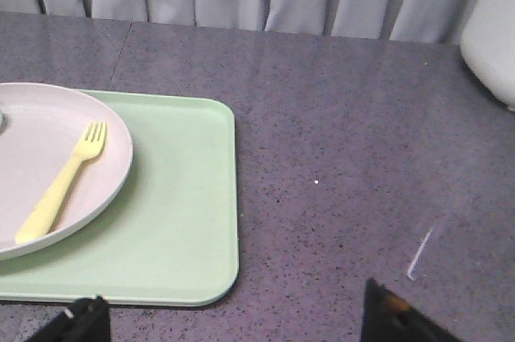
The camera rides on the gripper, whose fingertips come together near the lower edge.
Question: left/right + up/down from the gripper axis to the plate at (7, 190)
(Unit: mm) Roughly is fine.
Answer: Left: 189 mm, then down: 55 mm.

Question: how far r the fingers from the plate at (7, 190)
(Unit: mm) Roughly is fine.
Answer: 332 mm.

